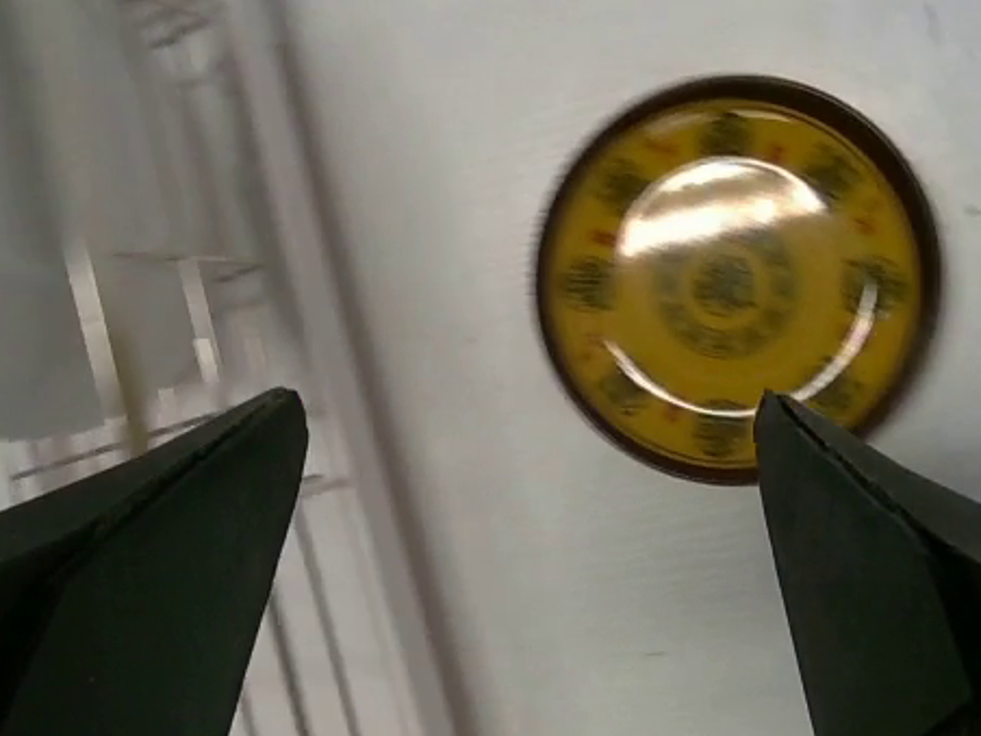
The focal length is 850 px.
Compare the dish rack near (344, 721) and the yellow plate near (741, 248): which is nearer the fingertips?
yellow plate

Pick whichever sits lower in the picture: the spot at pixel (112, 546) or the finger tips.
the spot at pixel (112, 546)

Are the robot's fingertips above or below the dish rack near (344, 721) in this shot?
above

